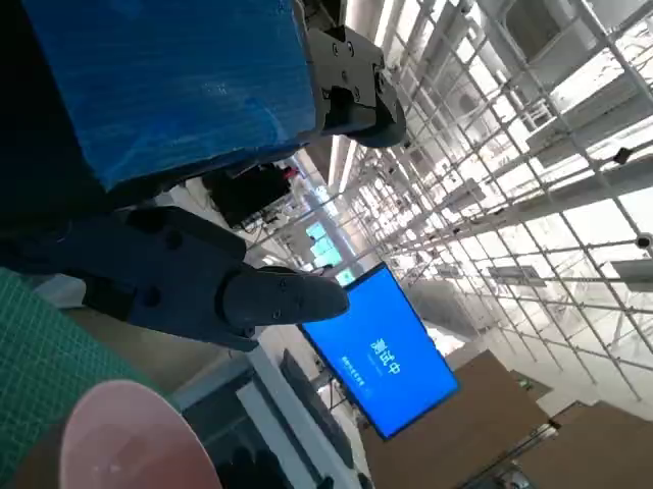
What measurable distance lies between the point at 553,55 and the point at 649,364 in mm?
2801

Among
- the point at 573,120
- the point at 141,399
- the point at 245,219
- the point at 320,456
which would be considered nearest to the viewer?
the point at 141,399

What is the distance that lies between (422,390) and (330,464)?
35.6 cm

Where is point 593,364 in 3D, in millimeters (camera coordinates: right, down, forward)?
(2873, 1257, 4245)

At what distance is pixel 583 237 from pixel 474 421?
6.325 ft

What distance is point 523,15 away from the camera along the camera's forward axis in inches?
107.49

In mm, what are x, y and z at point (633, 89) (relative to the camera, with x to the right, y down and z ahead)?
(1819, -935, 2342)

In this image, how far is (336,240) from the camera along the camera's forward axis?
5.635 metres

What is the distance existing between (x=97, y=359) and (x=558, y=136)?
3455mm

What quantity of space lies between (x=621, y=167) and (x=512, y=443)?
2.182 metres

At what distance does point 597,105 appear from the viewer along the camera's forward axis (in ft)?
8.602

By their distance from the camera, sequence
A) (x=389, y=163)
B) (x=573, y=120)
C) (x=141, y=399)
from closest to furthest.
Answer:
1. (x=141, y=399)
2. (x=573, y=120)
3. (x=389, y=163)

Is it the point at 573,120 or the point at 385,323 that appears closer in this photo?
the point at 385,323

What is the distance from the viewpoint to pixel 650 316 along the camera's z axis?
10.949 feet

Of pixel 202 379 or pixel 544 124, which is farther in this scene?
pixel 544 124

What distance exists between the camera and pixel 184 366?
1894 millimetres

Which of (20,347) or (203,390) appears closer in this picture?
(20,347)

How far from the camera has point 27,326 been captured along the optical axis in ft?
1.315

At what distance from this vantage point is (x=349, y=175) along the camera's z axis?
6.144 meters

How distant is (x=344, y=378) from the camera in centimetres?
118.7

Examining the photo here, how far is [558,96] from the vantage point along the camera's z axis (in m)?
2.893

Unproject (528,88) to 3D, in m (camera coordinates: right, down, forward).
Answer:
(1.587, -1.246, 3.104)

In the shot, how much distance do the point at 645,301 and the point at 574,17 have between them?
238.1 cm
